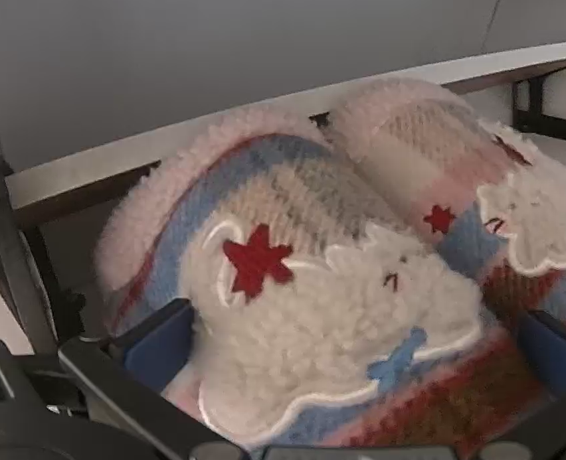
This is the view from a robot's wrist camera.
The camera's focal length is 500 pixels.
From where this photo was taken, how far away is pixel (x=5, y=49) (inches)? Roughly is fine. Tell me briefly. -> In camera coordinates, pixel (x=5, y=49) has a depth of 10 inches.
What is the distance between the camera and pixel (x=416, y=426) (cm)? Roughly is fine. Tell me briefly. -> Measured from the camera, pixel (x=416, y=426) is 10 centimeters away.
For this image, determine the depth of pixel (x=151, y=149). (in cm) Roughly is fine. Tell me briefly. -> Looking through the camera, pixel (x=151, y=149) is about 17 centimeters away.
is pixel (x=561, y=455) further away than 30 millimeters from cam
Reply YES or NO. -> YES
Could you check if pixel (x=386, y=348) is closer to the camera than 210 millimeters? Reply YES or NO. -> YES
